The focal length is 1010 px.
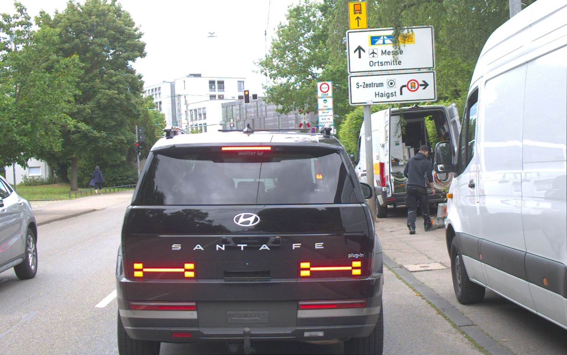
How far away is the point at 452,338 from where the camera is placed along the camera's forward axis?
8724mm

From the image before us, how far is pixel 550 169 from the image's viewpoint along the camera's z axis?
6.63m

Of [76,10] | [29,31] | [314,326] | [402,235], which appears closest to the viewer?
[314,326]

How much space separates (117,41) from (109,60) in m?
2.06

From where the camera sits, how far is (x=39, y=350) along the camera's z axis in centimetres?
822

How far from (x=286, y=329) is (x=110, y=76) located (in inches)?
2188

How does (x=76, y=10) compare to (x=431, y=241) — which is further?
(x=76, y=10)

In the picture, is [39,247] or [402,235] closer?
[39,247]

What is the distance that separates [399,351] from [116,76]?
171ft

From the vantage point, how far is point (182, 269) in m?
6.43

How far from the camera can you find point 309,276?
6.43 meters

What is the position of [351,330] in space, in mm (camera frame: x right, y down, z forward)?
(450, 1000, 6513)

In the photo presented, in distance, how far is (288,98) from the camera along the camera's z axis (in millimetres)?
64317

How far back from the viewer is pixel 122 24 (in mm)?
59671

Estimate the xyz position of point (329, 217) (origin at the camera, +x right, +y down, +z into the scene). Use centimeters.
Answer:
(30, 28, 645)

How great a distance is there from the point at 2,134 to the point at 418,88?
50.1 ft

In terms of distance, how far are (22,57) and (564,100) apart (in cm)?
3091

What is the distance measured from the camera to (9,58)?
3493 centimetres

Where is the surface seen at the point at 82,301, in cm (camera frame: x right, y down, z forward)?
(-217, 138, 1104)

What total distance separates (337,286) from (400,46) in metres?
17.3

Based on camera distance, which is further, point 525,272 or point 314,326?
point 525,272

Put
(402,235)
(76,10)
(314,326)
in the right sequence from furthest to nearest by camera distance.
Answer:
(76,10), (402,235), (314,326)

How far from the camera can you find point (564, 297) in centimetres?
644
